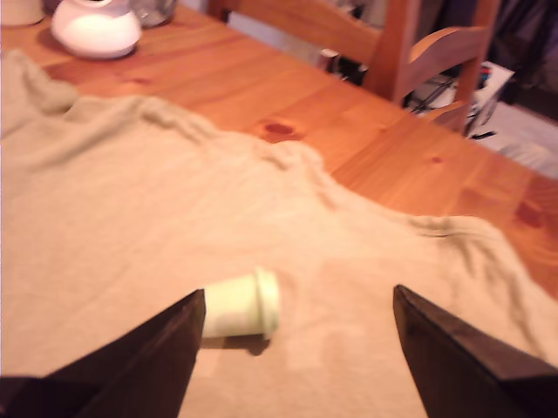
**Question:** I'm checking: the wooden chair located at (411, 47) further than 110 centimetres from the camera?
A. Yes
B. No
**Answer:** B. No

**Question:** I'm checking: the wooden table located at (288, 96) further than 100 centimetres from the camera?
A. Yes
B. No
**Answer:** B. No

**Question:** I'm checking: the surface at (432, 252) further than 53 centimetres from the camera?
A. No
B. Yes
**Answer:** A. No

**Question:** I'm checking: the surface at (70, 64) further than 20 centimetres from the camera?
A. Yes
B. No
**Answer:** A. Yes

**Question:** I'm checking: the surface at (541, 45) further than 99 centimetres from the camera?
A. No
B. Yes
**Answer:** B. Yes

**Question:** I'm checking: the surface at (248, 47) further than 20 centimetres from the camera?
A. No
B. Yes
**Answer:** B. Yes

